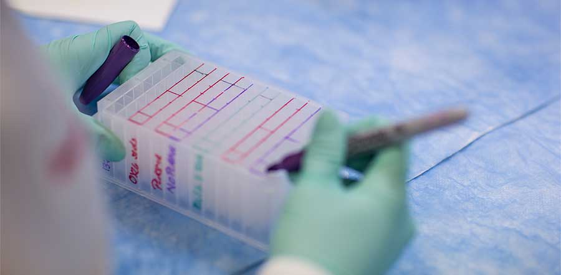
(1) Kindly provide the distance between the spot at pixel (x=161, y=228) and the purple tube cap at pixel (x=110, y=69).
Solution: 4.6 inches
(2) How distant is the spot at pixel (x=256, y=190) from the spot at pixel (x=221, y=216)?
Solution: 1.7 inches
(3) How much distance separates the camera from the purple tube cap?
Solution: 27.1 inches
